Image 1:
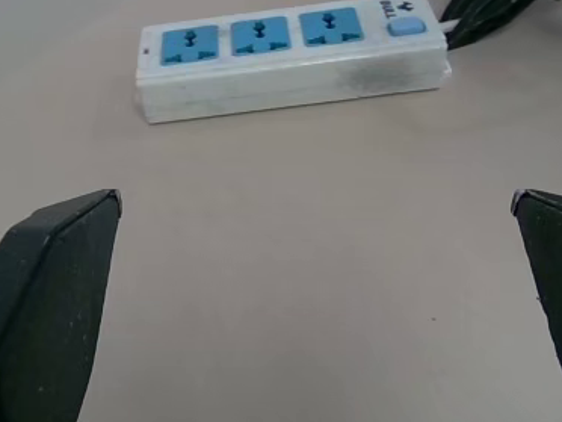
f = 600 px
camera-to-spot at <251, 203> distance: 12 inches
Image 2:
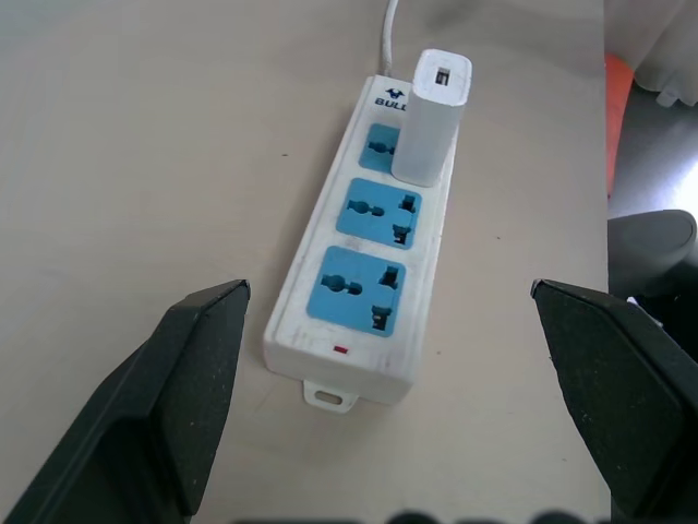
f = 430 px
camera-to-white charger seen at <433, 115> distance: 7 inches
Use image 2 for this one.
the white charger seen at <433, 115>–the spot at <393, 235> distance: 2 inches
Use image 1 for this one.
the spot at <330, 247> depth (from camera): 11 inches
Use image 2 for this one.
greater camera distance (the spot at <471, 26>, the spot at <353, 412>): the spot at <471, 26>
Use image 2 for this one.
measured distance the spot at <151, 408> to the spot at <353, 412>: 5 inches
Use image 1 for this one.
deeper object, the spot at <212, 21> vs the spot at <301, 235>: the spot at <212, 21>
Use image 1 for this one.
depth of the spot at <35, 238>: 3 inches
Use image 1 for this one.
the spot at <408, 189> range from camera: 12 inches
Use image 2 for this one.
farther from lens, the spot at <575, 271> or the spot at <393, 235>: the spot at <575, 271>
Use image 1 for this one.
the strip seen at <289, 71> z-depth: 13 inches
